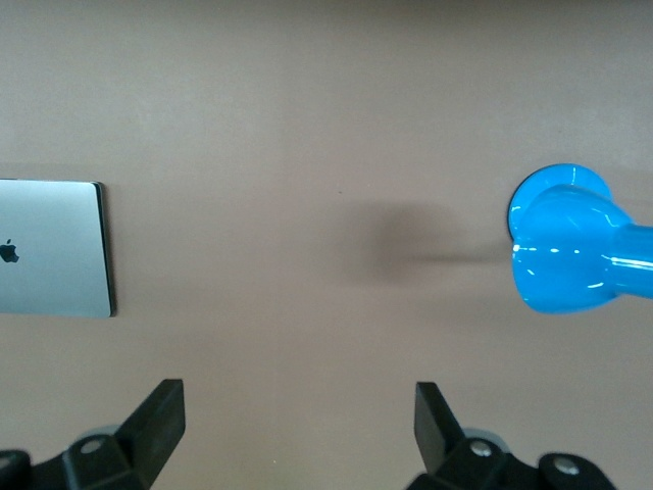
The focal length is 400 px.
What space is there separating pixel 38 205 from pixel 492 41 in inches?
27.07

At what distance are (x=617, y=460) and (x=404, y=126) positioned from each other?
63.5 cm

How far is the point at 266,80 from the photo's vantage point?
1.776 ft

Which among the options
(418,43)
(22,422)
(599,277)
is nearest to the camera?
(599,277)

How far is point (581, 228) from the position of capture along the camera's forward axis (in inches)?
12.33

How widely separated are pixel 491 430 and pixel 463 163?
42.8 cm

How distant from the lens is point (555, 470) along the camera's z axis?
9.4 cm

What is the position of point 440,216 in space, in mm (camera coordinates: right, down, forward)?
(160, -43, 569)

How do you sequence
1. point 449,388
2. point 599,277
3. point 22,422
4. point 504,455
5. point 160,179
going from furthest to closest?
point 22,422
point 449,388
point 160,179
point 599,277
point 504,455

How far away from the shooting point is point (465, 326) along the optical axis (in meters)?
0.60

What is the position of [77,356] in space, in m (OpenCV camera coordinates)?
(-0.413, 0.181, 0.641)

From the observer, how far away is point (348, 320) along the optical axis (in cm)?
60.7

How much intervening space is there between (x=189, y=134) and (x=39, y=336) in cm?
41.7

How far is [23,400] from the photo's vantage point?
2.175ft

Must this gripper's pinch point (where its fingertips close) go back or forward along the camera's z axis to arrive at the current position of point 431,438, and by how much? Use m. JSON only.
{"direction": "back", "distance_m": 0.038}

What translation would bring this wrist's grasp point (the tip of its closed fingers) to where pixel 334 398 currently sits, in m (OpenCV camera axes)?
(0.019, 0.186, 0.472)

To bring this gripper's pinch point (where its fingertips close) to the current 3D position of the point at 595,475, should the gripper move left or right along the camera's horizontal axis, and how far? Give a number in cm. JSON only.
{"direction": "right", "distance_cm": 7.4}

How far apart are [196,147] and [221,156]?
39 millimetres

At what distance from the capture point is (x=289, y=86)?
21.32 inches

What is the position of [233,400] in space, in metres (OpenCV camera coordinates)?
(-0.157, 0.253, 0.645)

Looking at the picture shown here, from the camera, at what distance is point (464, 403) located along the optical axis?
0.63 m

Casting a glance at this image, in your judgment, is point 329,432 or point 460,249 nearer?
point 460,249

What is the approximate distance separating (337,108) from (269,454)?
566 millimetres

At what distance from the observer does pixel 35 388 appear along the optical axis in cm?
65.7

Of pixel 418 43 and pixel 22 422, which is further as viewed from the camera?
pixel 22 422

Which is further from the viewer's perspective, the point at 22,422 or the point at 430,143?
the point at 22,422

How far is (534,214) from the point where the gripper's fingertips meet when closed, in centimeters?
26.7
